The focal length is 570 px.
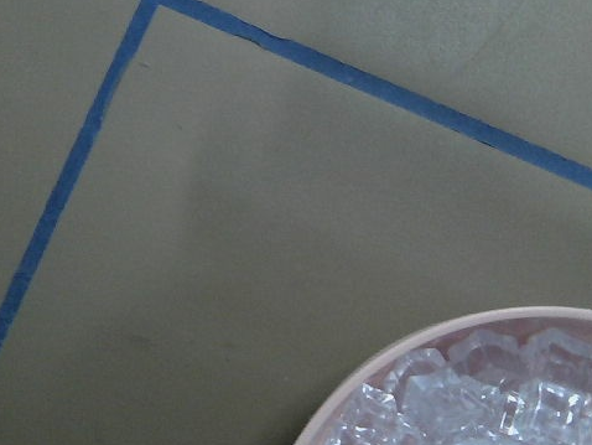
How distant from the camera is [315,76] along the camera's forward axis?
301 mm

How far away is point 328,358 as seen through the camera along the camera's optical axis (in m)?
0.299

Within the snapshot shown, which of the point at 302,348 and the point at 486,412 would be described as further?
the point at 302,348

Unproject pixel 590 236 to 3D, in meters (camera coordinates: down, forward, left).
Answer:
(0.007, 0.296, -0.152)

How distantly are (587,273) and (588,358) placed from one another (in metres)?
0.074

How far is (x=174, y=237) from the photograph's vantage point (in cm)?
30.2

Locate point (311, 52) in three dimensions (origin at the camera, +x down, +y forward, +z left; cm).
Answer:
(-8.9, 30.1, -0.8)

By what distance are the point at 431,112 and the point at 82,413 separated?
0.243m

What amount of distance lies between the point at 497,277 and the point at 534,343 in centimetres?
6.2

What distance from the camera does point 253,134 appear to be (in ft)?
0.989

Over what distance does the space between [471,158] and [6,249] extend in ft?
0.820

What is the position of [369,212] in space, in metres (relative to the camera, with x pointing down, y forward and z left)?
(-0.005, 0.299, -0.038)

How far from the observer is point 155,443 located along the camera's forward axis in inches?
11.86

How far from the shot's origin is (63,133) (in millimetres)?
304

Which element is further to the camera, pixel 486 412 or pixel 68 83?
pixel 68 83

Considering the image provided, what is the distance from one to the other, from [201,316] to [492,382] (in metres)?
0.147

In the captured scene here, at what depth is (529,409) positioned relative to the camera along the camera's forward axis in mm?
242

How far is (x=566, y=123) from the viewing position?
297 millimetres

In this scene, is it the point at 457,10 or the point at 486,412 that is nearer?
the point at 486,412

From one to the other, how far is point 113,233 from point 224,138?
0.255 ft

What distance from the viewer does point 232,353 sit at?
30.1 centimetres
